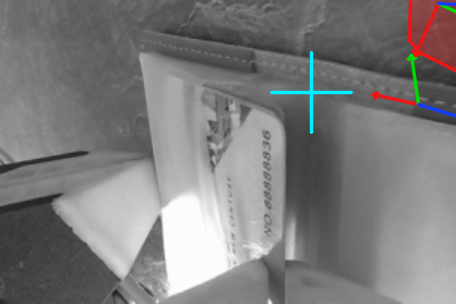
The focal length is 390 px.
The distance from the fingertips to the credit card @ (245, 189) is 1 inch.
